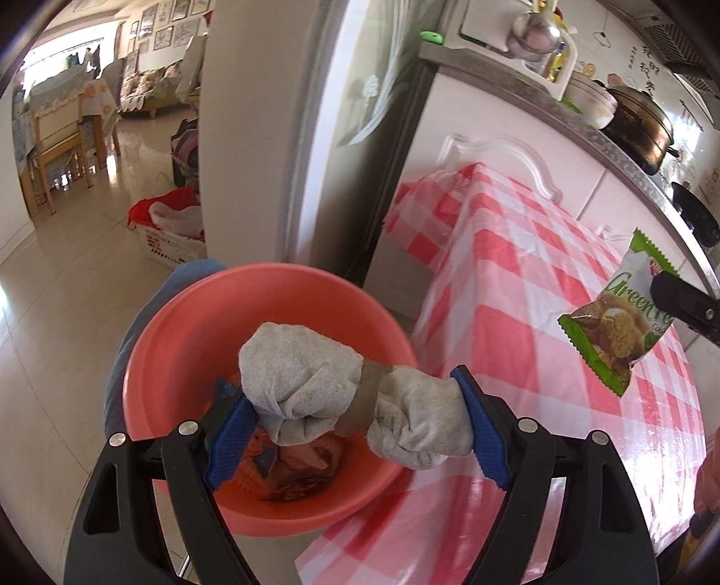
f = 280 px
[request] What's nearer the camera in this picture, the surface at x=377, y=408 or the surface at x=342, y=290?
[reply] surface at x=377, y=408
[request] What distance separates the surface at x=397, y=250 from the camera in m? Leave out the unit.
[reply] 0.652
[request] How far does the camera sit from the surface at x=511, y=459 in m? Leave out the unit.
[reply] 0.061
